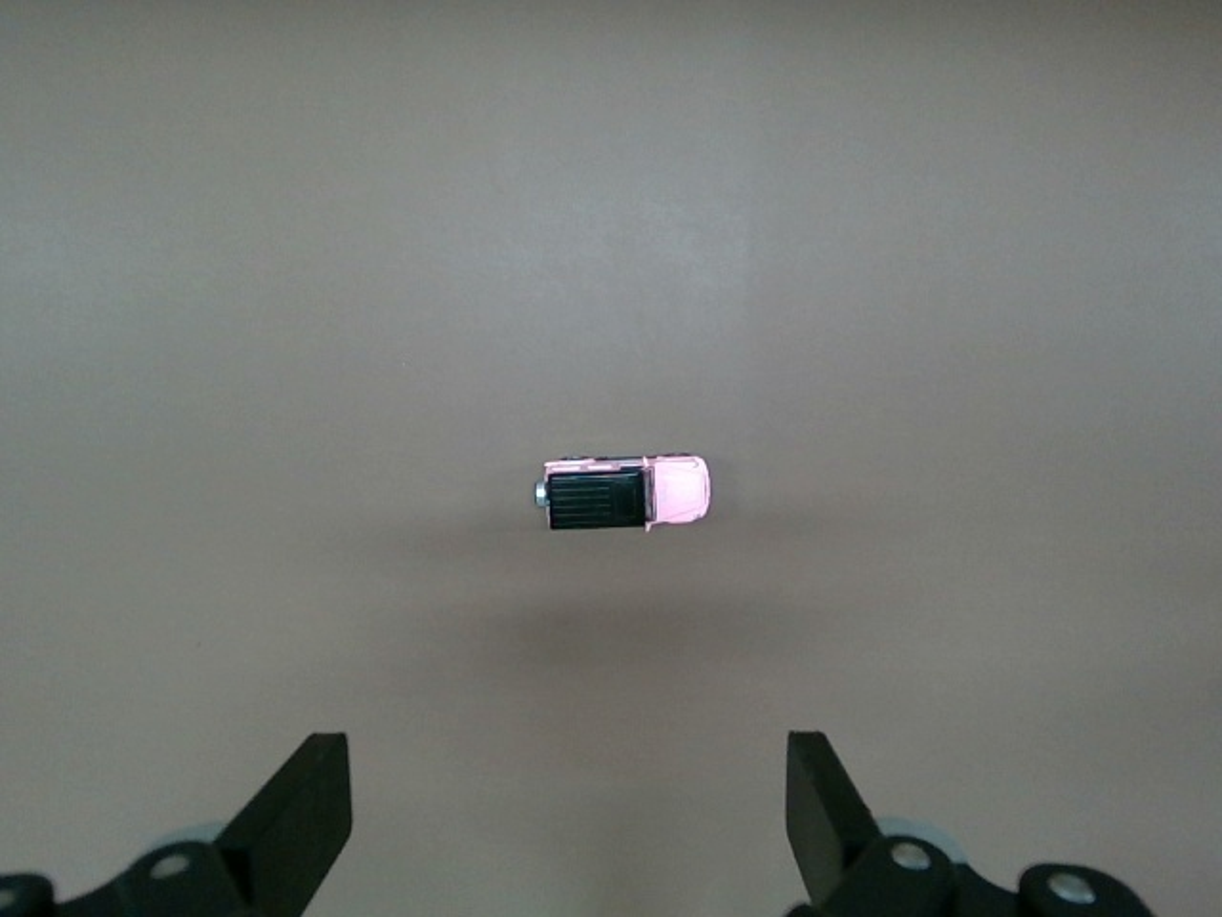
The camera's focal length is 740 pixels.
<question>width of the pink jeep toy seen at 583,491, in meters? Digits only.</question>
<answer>0.051</answer>
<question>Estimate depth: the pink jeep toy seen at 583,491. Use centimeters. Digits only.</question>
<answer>53.9</answer>
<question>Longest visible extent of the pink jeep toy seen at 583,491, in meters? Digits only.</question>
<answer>0.130</answer>
